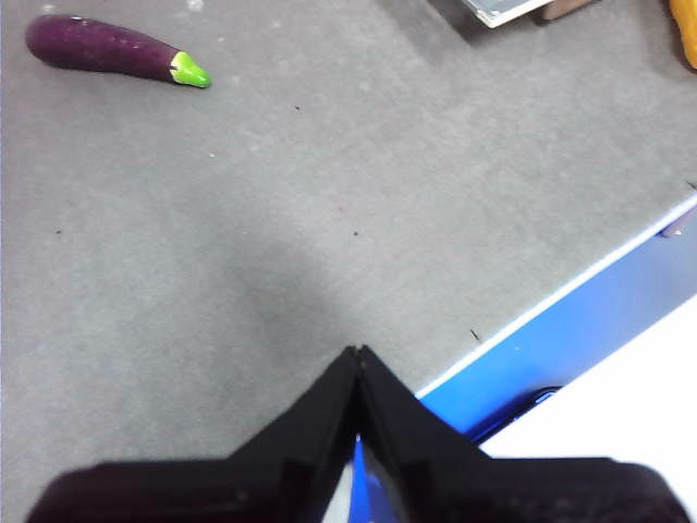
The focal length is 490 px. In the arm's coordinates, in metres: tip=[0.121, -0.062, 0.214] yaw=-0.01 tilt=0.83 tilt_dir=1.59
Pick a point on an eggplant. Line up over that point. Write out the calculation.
Eggplant: pixel (66, 40)
Going straight down, the gripper lands at: (372, 463)
Gap right in the image: about -0.252 m
Gap up in the image: about 0.334 m
Image right, in the arm's axes = (cos(yaw), sin(yaw)) = (cos(-0.01), sin(-0.01)) = (1.000, -0.010)
Image up, in the arm's axes = (-sin(yaw), cos(yaw)) = (0.010, 1.000)
Move = gap right * image right + gap up * image up = -0.252 * (1.000, -0.010) + 0.334 * (0.010, 1.000) = (-0.249, 0.337) m
New position = tip + move = (0.121, -0.062) + (-0.249, 0.337) = (-0.128, 0.275) m
Length of the move = sqrt((-0.249)^2 + 0.337^2) = 0.419 m
Lined up before the move (within 0.02 m)? 0.419 >= 0.02, so no
